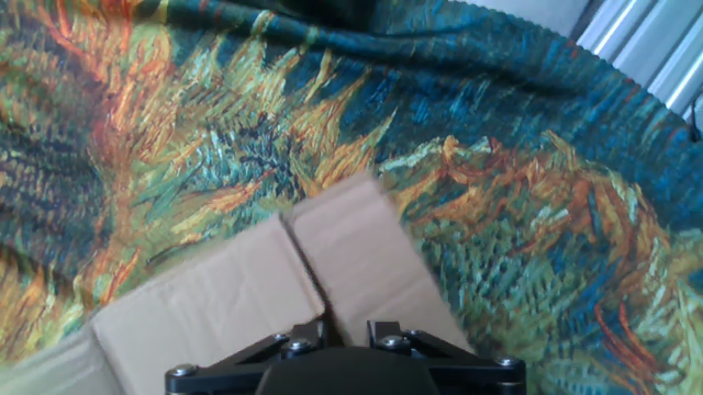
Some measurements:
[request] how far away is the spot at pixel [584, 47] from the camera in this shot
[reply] 17.1 in from the camera.
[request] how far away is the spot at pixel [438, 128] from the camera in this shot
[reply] 16.4 in from the camera.
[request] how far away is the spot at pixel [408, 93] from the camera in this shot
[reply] 16.5 in from the camera.
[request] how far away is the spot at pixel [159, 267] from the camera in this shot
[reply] 15.2 in from the camera.
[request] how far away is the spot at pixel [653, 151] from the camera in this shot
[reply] 16.9 in from the camera.
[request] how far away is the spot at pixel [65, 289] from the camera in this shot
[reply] 14.9 in from the camera.
